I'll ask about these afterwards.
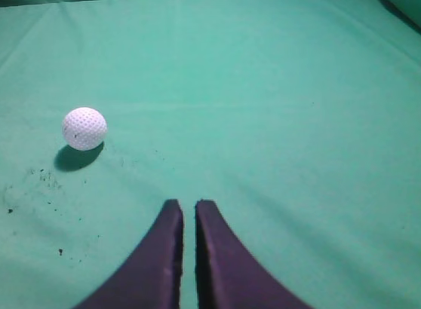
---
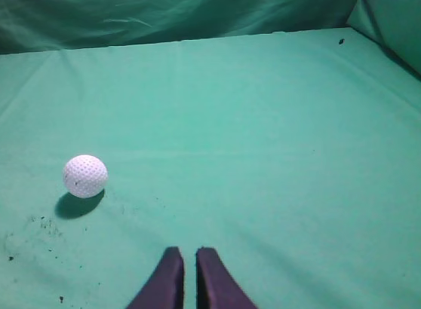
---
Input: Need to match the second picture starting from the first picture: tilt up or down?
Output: Up.
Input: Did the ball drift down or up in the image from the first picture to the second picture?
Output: Down.
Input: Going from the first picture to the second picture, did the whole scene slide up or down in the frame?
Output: Down.
